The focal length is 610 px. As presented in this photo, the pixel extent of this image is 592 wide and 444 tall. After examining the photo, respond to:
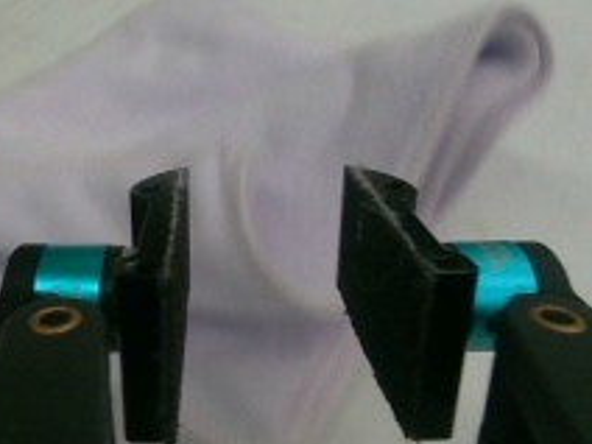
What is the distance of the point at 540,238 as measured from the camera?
223mm

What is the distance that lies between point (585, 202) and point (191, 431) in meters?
0.159

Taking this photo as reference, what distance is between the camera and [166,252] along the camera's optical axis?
0.247 ft

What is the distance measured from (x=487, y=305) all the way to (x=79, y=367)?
0.049 metres

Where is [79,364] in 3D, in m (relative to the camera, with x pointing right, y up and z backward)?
(-0.022, -0.014, -0.059)

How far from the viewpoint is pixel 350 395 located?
0.187 m

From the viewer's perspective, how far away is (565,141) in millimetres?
253

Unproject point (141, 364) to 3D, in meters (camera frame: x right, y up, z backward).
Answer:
(-0.019, -0.018, -0.073)

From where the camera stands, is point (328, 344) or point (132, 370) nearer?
point (132, 370)

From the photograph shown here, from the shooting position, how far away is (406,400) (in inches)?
3.31

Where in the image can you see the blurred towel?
(199, 129)

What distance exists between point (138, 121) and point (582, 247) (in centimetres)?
16.9

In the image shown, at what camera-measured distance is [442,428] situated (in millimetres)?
83

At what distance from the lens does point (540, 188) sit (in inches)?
9.36

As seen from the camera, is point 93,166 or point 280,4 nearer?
point 93,166

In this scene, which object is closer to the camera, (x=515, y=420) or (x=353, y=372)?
(x=515, y=420)

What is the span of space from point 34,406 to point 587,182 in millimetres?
229

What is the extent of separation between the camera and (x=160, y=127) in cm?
24.2
